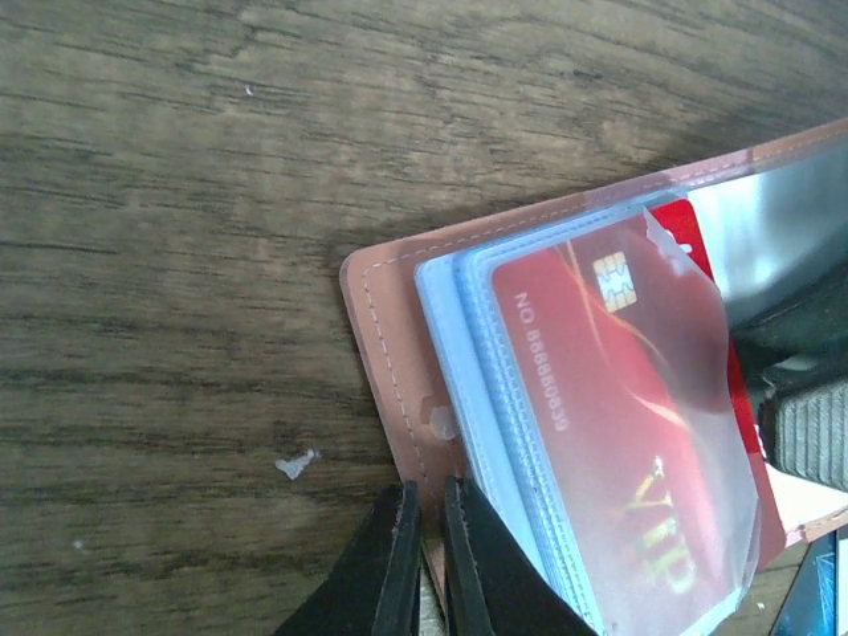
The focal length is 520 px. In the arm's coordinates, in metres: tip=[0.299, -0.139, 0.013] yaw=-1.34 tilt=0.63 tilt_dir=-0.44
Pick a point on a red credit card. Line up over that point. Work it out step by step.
Red credit card: at (607, 325)
Where the gripper would land: (428, 508)
Error right in the image ≈ 0.034 m
Error up in the image ≈ 0.034 m
Image right, in the arm's axes = (cos(yaw), sin(yaw)) = (cos(-1.34), sin(-1.34)) = (0.229, -0.973)
Image up, in the arm's axes = (-sin(yaw), cos(yaw)) = (0.973, 0.229)
Move = error right * image right + error up * image up = 0.034 * (0.229, -0.973) + 0.034 * (0.973, 0.229) = (0.041, -0.025) m
Goal = tip + move = (0.299, -0.139) + (0.041, -0.025) = (0.340, -0.164) m
Distance to move = sqrt(0.041^2 + (-0.025)^2) = 0.048 m
Lined up already (within 0.02 m)? 0.048 >= 0.02, so no
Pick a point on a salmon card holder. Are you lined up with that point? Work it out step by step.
Salmon card holder: at (749, 192)
Where the gripper would land: (428, 508)
Error right in the image ≈ 0.081 m
Error up in the image ≈ 0.066 m
Image right, in the arm's axes = (cos(yaw), sin(yaw)) = (cos(-1.34), sin(-1.34)) = (0.229, -0.973)
Image up, in the arm's axes = (-sin(yaw), cos(yaw)) = (0.973, 0.229)
Move = error right * image right + error up * image up = 0.081 * (0.229, -0.973) + 0.066 * (0.973, 0.229) = (0.083, -0.064) m
Goal = tip + move = (0.299, -0.139) + (0.083, -0.064) = (0.382, -0.203) m
Distance to move = sqrt(0.083^2 + (-0.064)^2) = 0.105 m
Lined up (within 0.02 m)? 0.105 >= 0.02, so no
